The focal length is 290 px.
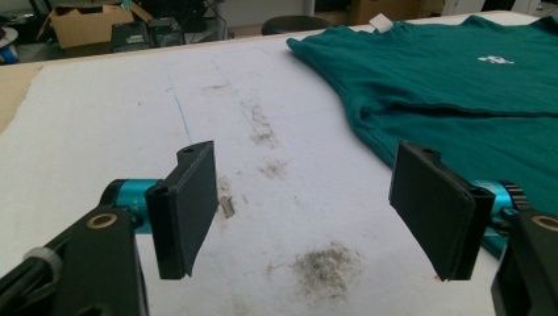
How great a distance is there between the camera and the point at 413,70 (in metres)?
0.299

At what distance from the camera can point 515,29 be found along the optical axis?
433 mm

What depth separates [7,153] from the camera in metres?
0.200

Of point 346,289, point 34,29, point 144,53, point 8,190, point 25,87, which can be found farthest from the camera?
point 34,29

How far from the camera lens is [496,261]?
136 mm

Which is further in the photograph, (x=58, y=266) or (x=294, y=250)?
(x=294, y=250)

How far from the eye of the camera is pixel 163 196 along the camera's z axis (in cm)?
7.0

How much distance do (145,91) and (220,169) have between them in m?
0.143

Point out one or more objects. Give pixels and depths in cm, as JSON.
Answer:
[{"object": "white sheet", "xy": [132, 112], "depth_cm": 24.3}]

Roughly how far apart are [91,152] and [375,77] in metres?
0.240

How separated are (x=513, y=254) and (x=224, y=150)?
16.9 centimetres

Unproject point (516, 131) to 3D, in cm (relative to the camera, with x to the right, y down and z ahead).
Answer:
(18.6, -2.1, 22.2)

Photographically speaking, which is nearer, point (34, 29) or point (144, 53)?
point (144, 53)

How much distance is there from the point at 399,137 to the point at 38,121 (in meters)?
0.287

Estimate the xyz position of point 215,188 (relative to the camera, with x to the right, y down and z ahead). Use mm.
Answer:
(-24, 12, 108)

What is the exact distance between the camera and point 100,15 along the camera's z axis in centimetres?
180.0

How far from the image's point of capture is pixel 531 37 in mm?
409

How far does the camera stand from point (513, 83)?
0.943ft
